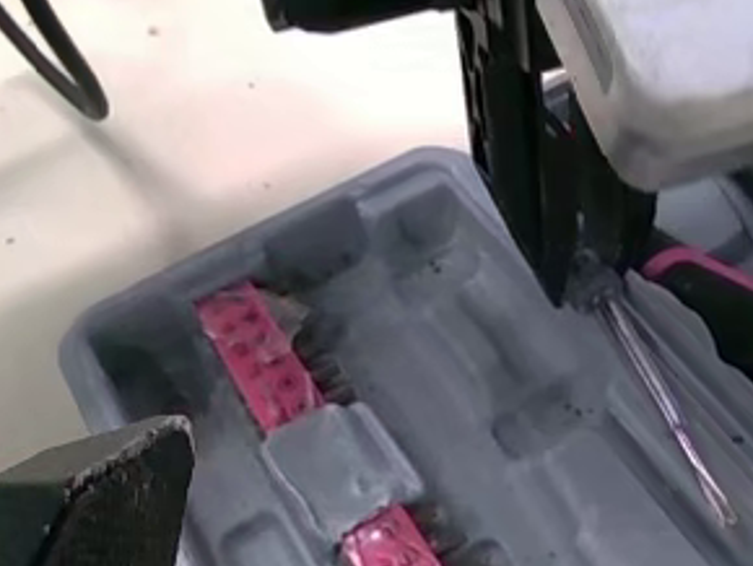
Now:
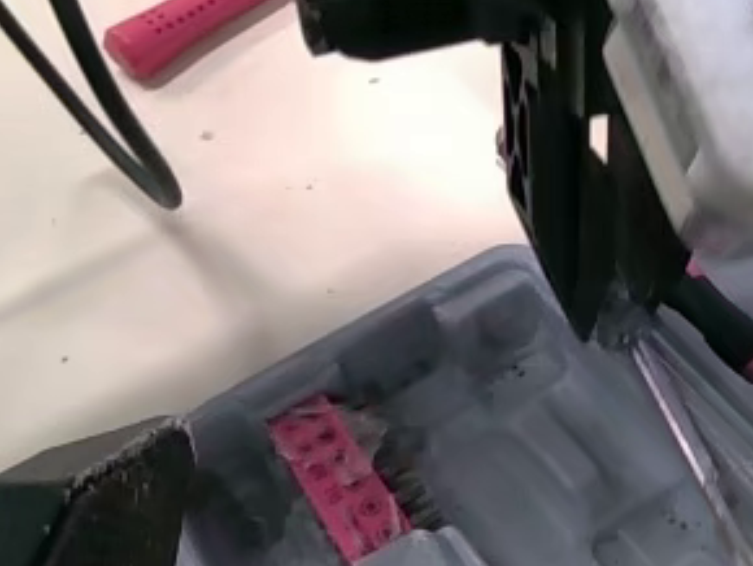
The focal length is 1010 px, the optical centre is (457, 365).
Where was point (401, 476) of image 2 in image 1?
[318, 357]
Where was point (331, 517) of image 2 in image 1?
[250, 391]
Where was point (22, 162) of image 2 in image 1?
out of view
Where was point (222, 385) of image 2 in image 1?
[158, 271]
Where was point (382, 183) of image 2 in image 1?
[320, 84]
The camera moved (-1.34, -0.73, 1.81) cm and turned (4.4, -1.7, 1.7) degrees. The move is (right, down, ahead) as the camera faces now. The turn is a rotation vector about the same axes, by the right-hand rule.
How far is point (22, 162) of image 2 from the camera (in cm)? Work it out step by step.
Match in image 1: out of view, so can't triangulate
Depth by eye: about 34.6 cm
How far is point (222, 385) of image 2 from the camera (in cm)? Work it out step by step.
Match in image 1: (158, 271)
Lens distortion: small
Corrected for the turn = (158, 271) rotated by (-4.4, 1.7, -1.7) degrees = (190, 358)
Parallax in x = 190 - 222 = -32 px
Pixels from centre = 190 - 457 = -267 px
Depth = (focal length * move right - pixels from centre * move ahead) / parallax = (1010 * (-1.34) - (-267) * 1.81) / (-32) = (-1353.4 - (-483.27)) / (-32) = -870.13 / (-32) = 27.2 cm
